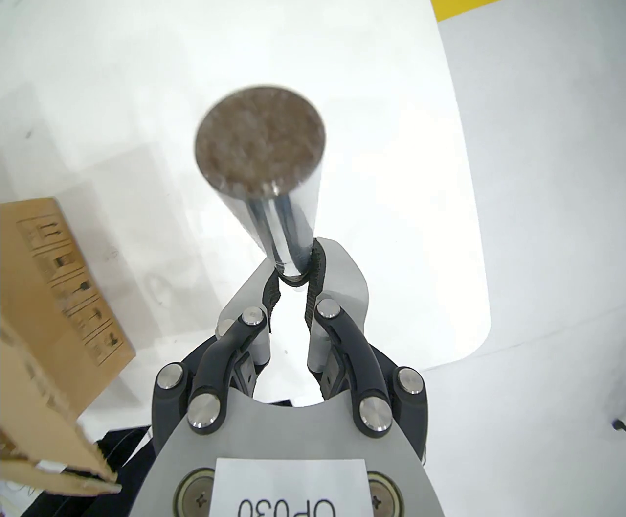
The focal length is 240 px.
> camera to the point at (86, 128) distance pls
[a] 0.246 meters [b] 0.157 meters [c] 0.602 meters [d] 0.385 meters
[a]
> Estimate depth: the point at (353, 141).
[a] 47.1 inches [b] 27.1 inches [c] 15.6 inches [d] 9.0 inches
[d]
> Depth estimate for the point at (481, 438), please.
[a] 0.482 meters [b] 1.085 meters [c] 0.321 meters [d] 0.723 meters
[b]
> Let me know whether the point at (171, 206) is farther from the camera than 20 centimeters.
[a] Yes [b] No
[a]
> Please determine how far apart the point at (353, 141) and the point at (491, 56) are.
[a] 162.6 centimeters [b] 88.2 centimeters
[b]
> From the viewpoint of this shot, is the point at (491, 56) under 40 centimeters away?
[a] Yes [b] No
[b]
